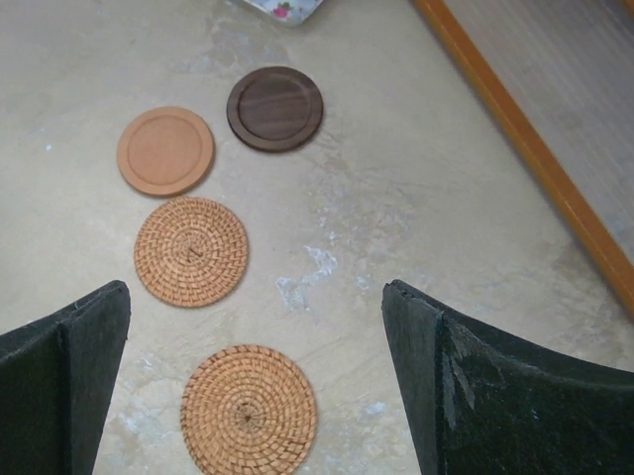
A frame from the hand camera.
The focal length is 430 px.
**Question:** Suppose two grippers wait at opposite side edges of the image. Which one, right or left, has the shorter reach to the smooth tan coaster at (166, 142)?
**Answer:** Left.

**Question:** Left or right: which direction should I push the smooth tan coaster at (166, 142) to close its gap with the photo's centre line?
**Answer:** Right.

